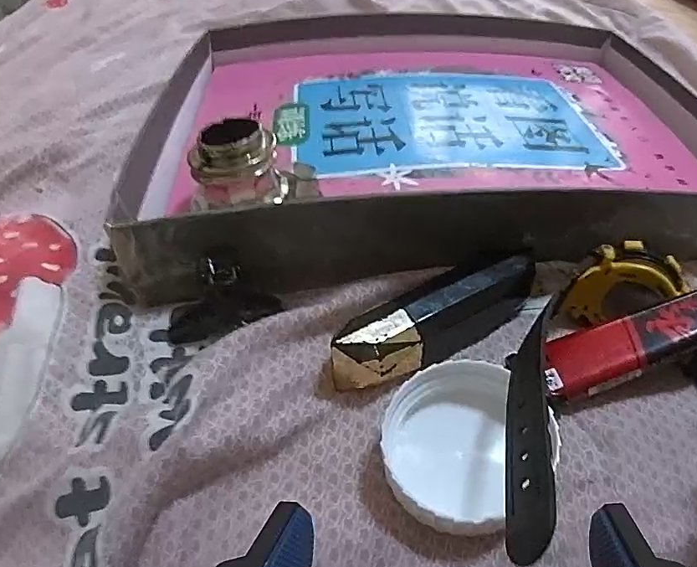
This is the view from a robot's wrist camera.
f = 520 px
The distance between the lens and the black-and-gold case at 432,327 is 164 mm.
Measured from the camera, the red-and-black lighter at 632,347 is 150 mm away.
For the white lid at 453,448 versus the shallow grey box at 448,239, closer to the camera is the white lid.
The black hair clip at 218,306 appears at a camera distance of 180 mm.
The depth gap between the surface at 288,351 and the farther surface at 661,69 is 120 mm.
